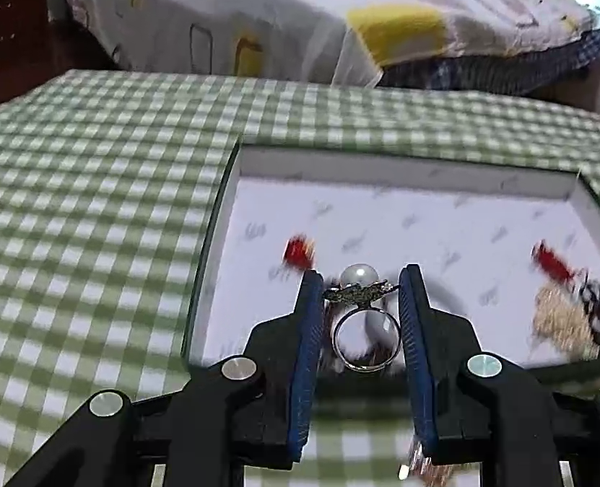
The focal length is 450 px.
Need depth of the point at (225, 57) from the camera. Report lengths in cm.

79.7 centimeters

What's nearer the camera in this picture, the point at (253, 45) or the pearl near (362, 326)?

the pearl near (362, 326)

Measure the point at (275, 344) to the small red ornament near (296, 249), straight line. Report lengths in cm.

21.4 centimeters

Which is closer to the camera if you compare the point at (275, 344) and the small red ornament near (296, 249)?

the point at (275, 344)

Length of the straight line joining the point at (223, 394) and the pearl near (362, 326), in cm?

20.6 centimeters

